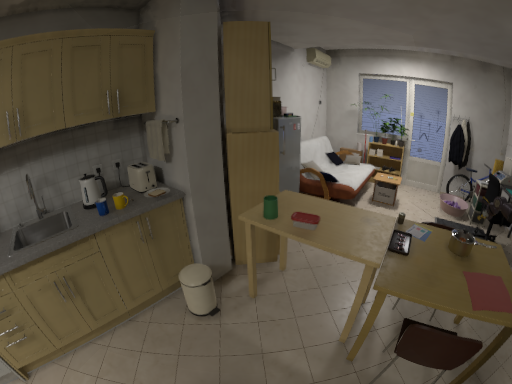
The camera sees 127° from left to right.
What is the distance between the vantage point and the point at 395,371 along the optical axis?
0.998 metres

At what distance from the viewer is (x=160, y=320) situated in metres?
1.530

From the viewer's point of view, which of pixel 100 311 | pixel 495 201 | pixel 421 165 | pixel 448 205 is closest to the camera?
pixel 495 201

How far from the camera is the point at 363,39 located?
8.043ft

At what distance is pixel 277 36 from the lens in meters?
2.701

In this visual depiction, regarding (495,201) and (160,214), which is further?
(160,214)

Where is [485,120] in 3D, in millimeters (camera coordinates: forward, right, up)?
(2639, 4284, 1335)

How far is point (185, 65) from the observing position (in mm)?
1307

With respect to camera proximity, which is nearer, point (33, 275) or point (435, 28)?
point (33, 275)

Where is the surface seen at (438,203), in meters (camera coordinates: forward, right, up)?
(3.307, 3.335, -0.210)

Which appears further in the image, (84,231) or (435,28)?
(435,28)

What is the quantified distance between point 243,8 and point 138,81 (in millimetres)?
1258

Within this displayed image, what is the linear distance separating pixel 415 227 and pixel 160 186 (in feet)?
6.343

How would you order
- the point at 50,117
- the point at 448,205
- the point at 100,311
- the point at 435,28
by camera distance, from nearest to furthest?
the point at 50,117 < the point at 100,311 < the point at 435,28 < the point at 448,205

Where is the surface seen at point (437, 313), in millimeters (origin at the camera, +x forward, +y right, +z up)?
(1342, 1540, -1031)

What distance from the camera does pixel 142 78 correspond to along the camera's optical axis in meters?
1.415

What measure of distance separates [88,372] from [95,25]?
2603mm

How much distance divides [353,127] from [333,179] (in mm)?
2084

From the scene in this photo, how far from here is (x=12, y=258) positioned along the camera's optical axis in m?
0.731

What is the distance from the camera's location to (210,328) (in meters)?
1.499

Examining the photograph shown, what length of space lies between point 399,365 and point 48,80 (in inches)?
114.46

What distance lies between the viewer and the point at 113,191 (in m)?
1.672

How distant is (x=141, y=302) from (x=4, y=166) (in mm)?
1487
